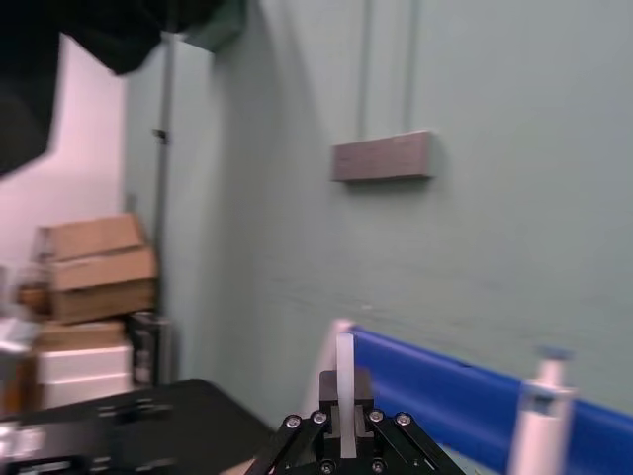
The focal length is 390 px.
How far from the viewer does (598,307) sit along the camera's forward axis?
0.567 metres

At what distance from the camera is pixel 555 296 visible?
0.609m

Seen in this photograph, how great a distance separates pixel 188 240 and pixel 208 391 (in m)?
0.958

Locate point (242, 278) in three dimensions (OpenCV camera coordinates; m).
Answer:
(-0.264, 0.118, 1.328)

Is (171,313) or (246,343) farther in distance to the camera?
(171,313)

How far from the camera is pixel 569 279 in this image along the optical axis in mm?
596

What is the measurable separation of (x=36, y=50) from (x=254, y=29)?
0.637 m

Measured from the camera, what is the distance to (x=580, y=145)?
0.588 m

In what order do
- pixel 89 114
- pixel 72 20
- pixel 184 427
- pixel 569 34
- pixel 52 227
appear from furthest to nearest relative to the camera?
pixel 89 114 > pixel 52 227 > pixel 72 20 > pixel 184 427 > pixel 569 34

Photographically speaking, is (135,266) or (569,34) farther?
(135,266)

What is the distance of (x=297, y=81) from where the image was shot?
1115mm

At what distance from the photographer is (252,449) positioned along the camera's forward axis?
2.086 feet

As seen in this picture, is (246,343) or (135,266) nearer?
(246,343)

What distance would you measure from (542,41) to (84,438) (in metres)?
0.842

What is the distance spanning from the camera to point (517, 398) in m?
0.287

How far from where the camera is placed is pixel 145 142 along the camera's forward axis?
7.087ft

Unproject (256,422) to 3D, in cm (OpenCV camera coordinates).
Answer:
(-11.8, 33.2, 72.1)

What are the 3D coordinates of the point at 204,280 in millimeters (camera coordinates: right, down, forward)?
(-462, 146, 1548)

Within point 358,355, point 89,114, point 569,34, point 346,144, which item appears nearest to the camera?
point 358,355

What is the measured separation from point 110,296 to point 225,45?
117.2 cm

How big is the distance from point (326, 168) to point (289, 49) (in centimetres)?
41.5

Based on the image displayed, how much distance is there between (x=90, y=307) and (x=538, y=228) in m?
1.756

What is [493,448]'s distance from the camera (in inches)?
11.36
